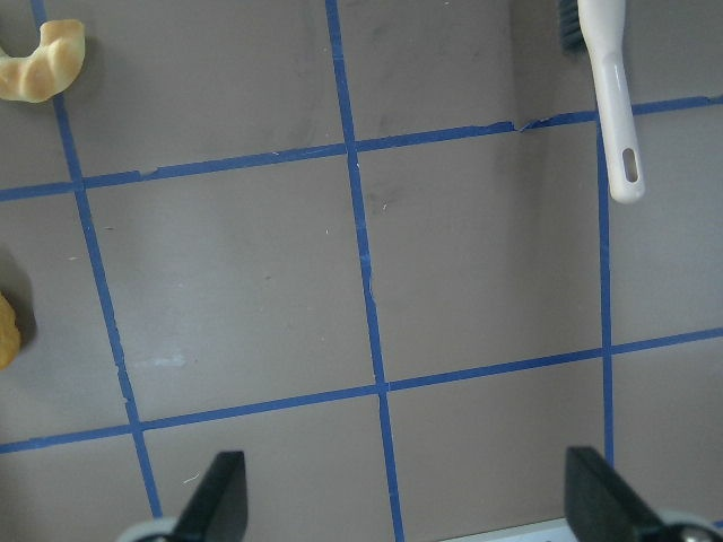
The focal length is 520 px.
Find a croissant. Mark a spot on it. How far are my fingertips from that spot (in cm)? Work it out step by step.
Where the fingertips would meet: pixel (402, 461), depth: about 16.0 cm
Croissant: pixel (44, 62), depth: about 41.5 cm
Forward = object depth - fingertip depth = 41.5 - 16.0 = 25.5 cm
Right of the fingertips: about -26.6 cm
Down from the fingertips: about -22.5 cm
Total distance = sqrt(forward^2 + right^2 + down^2) = sqrt(25.5^2 + (-26.6)^2 + (-22.5)^2) = 43.2 cm
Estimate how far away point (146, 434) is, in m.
0.517
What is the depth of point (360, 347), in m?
0.517
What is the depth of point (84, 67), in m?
0.443
